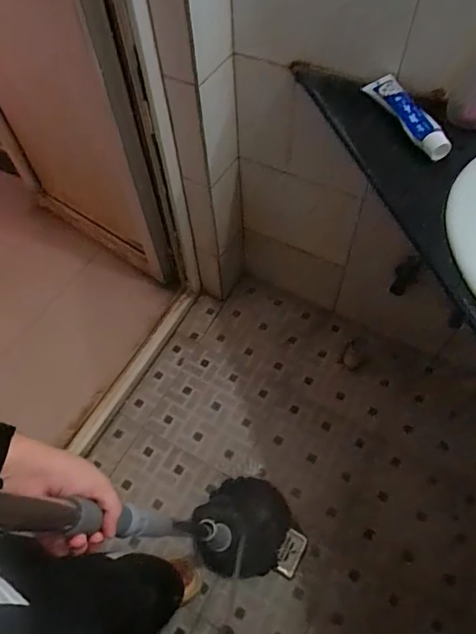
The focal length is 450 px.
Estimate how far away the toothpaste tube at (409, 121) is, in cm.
70.4
